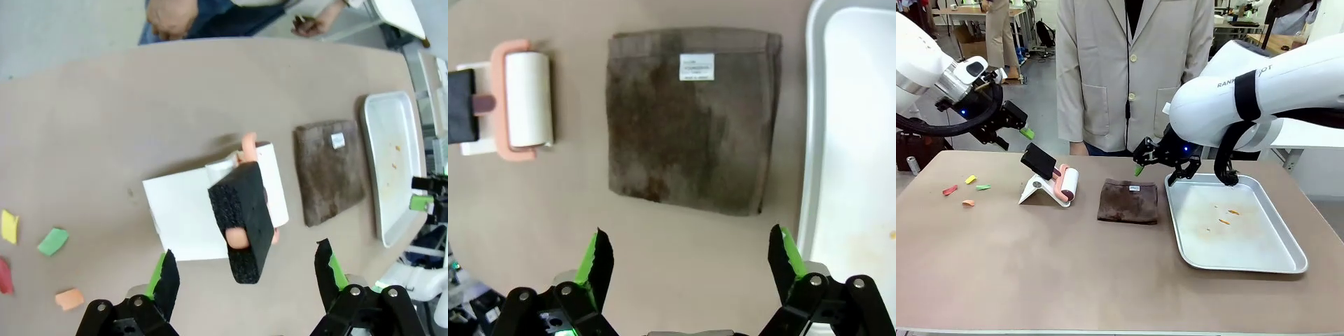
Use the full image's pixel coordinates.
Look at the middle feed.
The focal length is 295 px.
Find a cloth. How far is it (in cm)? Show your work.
Position in the image: (694, 118)
Edges: (684, 206), (696, 27)
Size in pixels = sqrt((696 - 684)^2 + (206 - 27)^2) = 179 px
Real size: about 16.5 cm
Distance from the camera = focal length * real size / size in pixels = 295 * 16.5 / 179 = 27.2 cm
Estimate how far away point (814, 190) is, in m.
0.224
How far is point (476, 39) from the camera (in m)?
0.379
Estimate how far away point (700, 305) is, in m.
0.306
